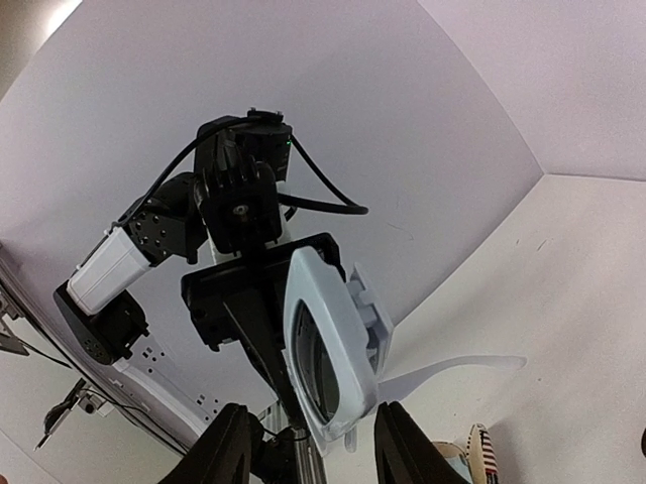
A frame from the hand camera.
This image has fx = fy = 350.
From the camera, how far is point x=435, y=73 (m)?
I'd say 0.611 meters.
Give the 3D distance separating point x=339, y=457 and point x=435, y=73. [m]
About 0.723 meters, straight-line.
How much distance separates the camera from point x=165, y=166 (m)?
Looks like 0.584 meters.
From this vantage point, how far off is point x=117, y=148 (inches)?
Maybe 22.3 inches.
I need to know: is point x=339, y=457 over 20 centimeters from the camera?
Yes
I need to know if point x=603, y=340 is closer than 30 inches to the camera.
Yes
